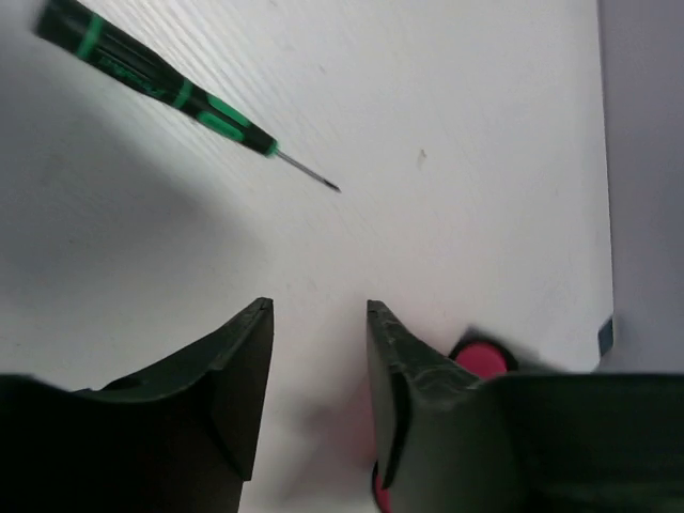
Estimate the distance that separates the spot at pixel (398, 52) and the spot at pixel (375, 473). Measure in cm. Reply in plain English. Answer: About 37.0 centimetres.
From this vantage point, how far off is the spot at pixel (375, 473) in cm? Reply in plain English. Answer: Around 40.8 centimetres.
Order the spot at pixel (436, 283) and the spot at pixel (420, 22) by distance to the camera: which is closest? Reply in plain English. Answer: The spot at pixel (420, 22) is closer to the camera.
